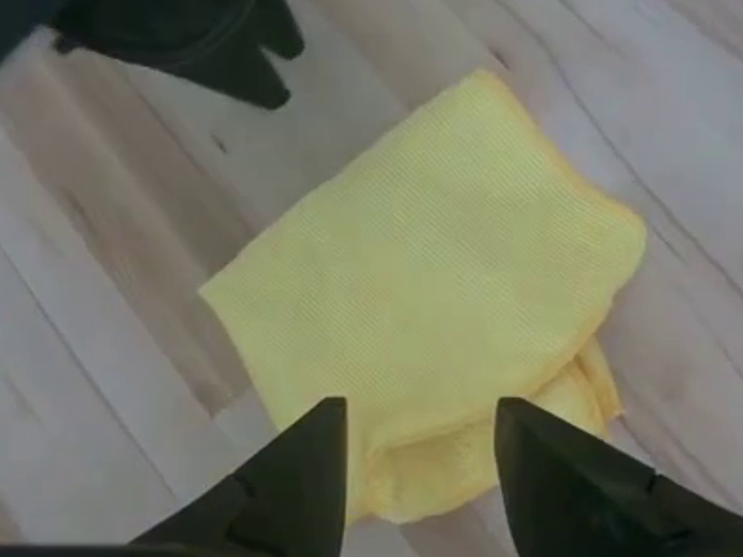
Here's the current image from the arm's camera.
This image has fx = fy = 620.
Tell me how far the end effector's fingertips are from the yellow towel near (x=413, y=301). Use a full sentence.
The distance separating the yellow towel from the fingertips is 16.8 cm.
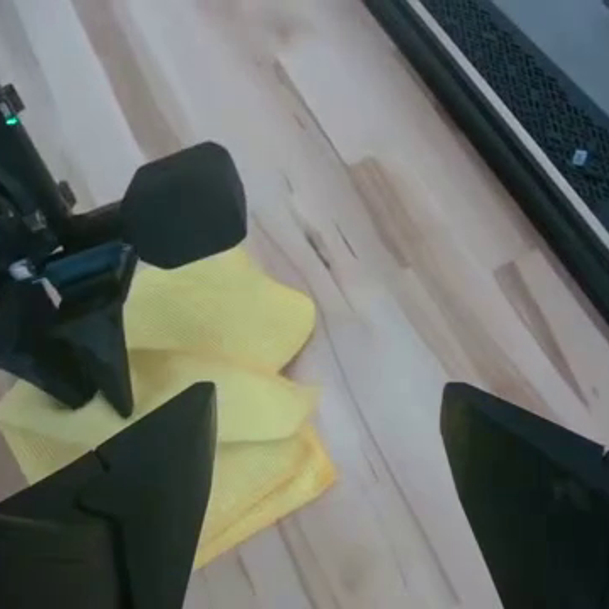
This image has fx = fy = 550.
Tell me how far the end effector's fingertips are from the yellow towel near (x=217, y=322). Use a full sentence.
The distance separating the yellow towel from the fingertips is 23.5 cm.
